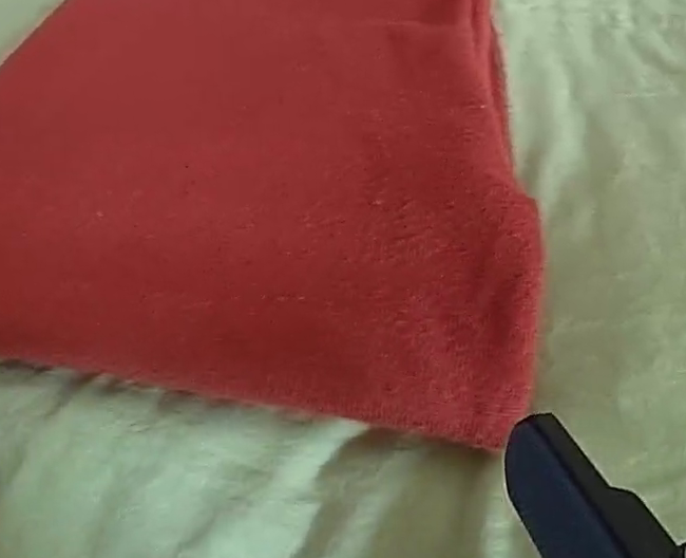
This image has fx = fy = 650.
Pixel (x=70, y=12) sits 28.1 centimeters from the camera.
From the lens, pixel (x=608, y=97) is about 25.2 centimeters away.
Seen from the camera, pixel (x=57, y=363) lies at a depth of 17.4 centimeters.
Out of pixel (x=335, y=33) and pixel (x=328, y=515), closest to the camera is pixel (x=328, y=515).
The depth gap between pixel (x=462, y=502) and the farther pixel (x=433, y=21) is 8.0 centimeters.
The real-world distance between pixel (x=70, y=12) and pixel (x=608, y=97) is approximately 25.4 centimeters.
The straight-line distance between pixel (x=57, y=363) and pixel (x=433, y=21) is 17.8 centimeters.
